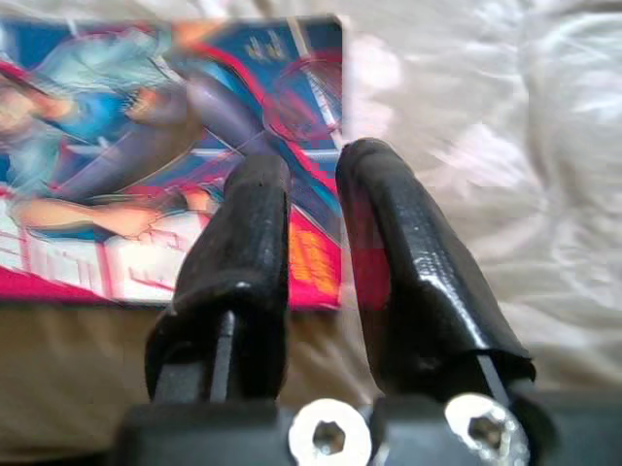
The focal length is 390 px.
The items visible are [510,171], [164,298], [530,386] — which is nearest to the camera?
[530,386]

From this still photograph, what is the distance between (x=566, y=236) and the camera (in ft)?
0.618

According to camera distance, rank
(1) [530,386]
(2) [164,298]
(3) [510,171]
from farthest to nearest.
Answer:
1. (3) [510,171]
2. (2) [164,298]
3. (1) [530,386]

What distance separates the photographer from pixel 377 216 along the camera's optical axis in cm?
7.6

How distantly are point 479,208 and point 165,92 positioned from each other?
0.170 metres

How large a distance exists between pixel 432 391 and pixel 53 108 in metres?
0.211

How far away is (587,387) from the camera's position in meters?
0.171

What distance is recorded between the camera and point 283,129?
0.618ft

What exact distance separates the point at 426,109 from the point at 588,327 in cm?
13.4

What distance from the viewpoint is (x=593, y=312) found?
17.5cm

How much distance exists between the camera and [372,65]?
0.725ft

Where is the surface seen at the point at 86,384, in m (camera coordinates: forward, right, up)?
(0.173, -0.100, -0.070)

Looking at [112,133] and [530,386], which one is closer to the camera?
[530,386]

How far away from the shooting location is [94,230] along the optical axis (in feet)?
0.559

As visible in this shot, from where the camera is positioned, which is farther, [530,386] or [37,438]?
[37,438]

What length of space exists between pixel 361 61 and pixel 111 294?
179mm

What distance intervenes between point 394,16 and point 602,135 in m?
0.138

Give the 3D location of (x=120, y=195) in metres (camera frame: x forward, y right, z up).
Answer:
(0.176, -0.085, 0.016)

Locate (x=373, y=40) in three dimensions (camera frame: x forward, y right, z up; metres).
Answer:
(0.228, 0.040, 0.113)

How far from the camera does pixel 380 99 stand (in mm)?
212

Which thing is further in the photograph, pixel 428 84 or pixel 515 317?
pixel 428 84

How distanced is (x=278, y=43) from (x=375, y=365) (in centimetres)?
17.3

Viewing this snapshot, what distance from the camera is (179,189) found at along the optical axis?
17.8 cm
